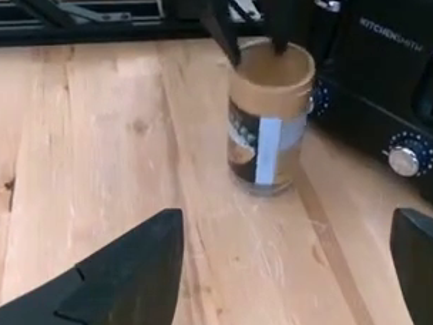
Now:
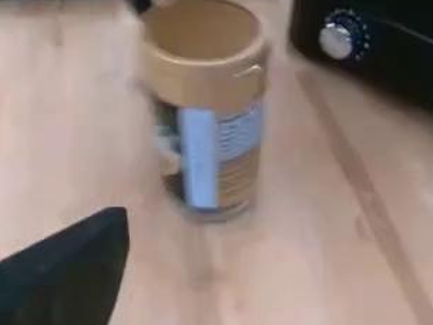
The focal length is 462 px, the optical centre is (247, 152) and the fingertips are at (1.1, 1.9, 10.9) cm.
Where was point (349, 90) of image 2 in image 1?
[313, 139]
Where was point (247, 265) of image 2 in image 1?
[226, 281]
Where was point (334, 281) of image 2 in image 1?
[294, 295]
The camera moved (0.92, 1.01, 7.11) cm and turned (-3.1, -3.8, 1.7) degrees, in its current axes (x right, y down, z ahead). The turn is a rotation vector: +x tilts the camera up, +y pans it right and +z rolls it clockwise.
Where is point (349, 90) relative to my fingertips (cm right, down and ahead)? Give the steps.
Same point in image 1: (313, 139)
Lens distortion: small
With the camera's turn undone = (313, 139) rotated by (3.1, 3.8, -1.7) degrees = (344, 111)
Parallax in y = 111 − 90 = 21 px
Pixels from centre = 111 − 152 = -41 px
Depth = (focal length × move down − pixels from centre × move ahead) ÷ parallax = (462 × 1.01 − (-41) × 7.11) ÷ 21 = (466.62 − (-291.51)) ÷ 21 = 758.13 ÷ 21 = 36.1 cm
Right of the camera = (x − centre x) × depth ÷ focal length = (349 − 247) × 36.1 ÷ 462 = 8.0 cm
Down from the camera = (y − centre y) × depth ÷ focal length = (90 − 152) × 36.1 ÷ 462 = -4.8 cm
Offset = (right, down, depth) − fingertips = (8.0, -4.8, 36.1) − (1.1, 1.9, 10.9) = (6.9, -6.7, 25.2) cm
If I closed now, would that point be between the fingertips? no
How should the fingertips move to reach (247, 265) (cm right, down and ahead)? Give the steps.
Same point in image 1: (226, 281)
Lens distortion: small
With the camera's turn undone = (226, 281) rotated by (3.1, 3.8, -1.7) degrees = (260, 254)
Parallax in x = 260 − 247 = 13 px
Pixels from centre = 260 − 247 = 13 px
Depth = (focal length × move right − pixels from centre × move ahead) ÷ parallax = (462 × 0.92 − 13 × 7.11) ÷ 13 = (425.04 − 92.43) ÷ 13 = 332.61 ÷ 13 = 25.6 cm
Right of the camera = (x − centre x) × depth ÷ focal length = (247 − 247) × 25.6 ÷ 462 = 0.0 cm
Down from the camera = (y − centre y) × depth ÷ focal length = (265 − 152) × 25.6 ÷ 462 = 6.3 cm
Offset = (right, down, depth) − fingertips = (0.0, 6.3, 25.6) − (1.1, 1.9, 10.9) = (-1.1, 4.4, 14.7) cm
If I closed now, would that point be between the fingertips? no
